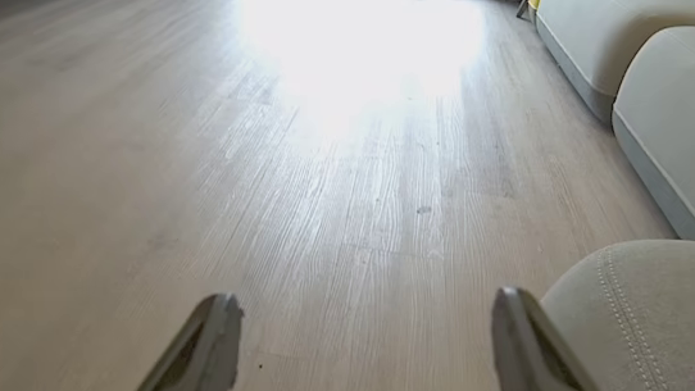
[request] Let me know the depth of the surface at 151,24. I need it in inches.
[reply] ~83.1 in
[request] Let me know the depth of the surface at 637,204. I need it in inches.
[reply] ~54.0 in
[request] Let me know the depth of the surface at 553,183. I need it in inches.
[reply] ~55.7 in
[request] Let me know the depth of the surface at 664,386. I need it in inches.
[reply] ~14.3 in
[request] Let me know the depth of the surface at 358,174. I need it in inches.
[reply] ~52.2 in
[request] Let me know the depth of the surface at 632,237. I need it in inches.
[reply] ~48.8 in
